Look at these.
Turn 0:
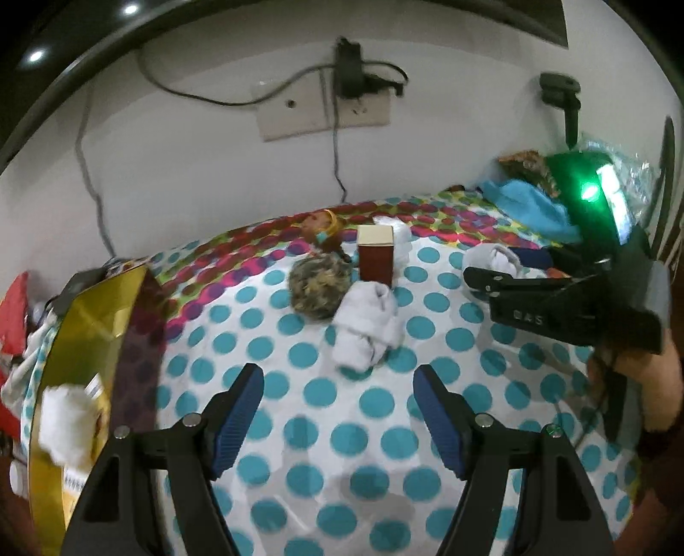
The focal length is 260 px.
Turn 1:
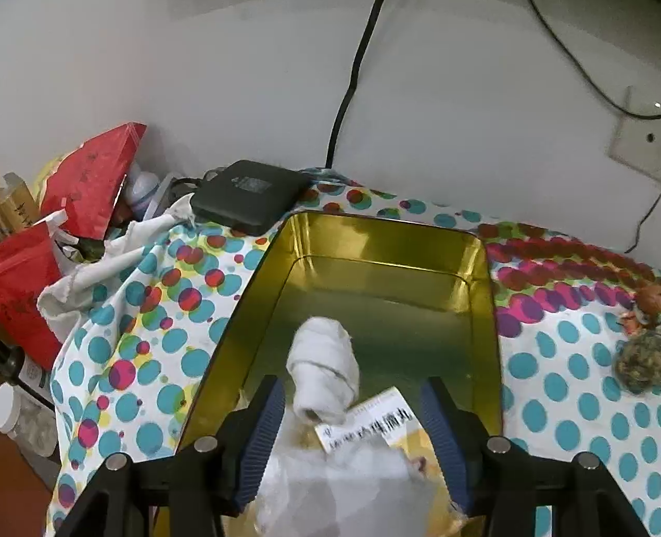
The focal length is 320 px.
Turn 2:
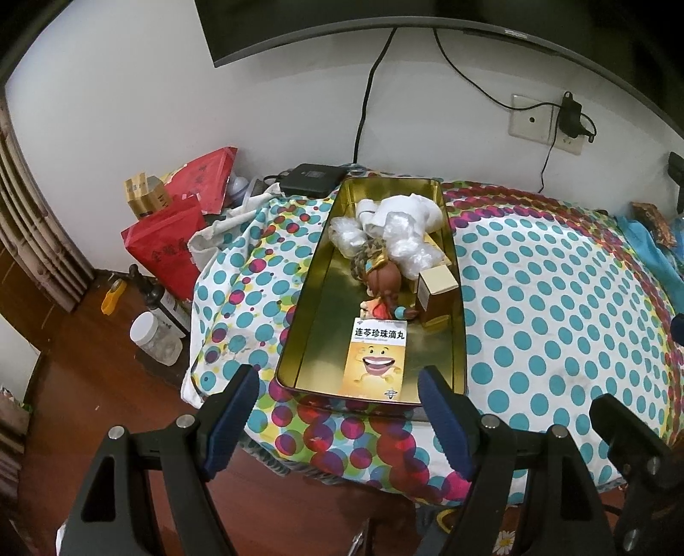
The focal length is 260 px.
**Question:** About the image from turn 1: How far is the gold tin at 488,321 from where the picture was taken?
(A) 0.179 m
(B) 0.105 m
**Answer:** A

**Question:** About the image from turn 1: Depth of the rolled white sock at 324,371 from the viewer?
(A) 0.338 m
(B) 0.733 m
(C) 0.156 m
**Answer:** C

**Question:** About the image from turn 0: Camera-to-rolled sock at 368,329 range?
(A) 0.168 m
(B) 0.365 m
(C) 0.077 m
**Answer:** A

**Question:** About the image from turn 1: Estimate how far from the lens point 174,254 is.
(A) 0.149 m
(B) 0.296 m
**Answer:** B

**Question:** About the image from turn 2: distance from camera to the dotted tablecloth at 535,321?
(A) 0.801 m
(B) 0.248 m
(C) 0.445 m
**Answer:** B

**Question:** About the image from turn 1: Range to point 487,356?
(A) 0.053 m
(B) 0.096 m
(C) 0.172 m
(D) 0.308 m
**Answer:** C

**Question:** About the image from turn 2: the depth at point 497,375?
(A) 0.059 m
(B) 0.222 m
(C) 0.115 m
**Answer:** B

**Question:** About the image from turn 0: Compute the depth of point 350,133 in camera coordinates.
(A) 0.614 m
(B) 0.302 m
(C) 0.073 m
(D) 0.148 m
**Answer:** B

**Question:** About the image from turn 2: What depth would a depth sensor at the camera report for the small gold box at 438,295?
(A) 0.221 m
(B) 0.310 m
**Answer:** A

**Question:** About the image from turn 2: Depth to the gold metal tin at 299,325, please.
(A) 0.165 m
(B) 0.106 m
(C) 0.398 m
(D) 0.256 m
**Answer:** D

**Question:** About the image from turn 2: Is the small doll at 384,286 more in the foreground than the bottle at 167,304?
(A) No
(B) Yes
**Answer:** B

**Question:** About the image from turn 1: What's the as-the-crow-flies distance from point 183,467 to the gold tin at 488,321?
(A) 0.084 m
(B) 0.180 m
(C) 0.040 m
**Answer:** B

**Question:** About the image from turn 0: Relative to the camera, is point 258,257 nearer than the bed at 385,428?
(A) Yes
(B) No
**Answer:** B

